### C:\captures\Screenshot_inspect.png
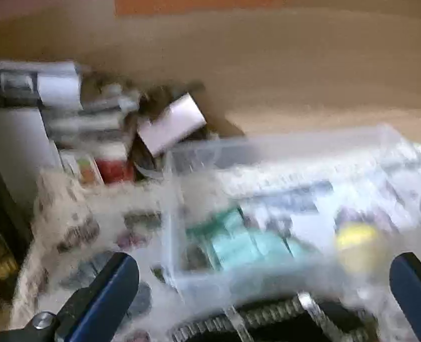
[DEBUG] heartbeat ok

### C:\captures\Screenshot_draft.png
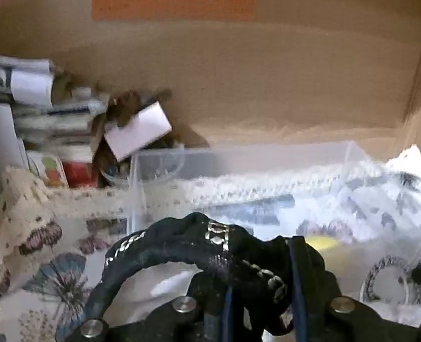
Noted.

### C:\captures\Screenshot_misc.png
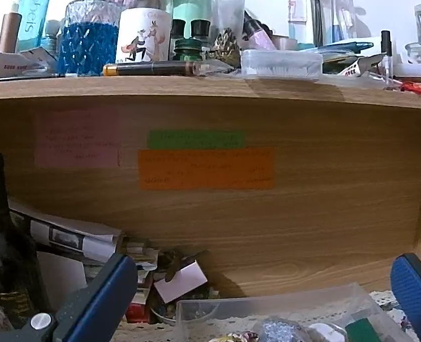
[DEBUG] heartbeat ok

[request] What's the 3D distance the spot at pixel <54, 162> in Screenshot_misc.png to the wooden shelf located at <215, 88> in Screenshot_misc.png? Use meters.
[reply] 0.332m
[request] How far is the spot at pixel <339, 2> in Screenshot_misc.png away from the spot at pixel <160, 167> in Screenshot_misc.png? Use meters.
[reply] 0.379m
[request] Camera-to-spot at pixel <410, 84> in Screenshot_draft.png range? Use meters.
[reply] 0.457m
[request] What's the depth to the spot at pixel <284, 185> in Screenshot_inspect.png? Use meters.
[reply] 0.355m
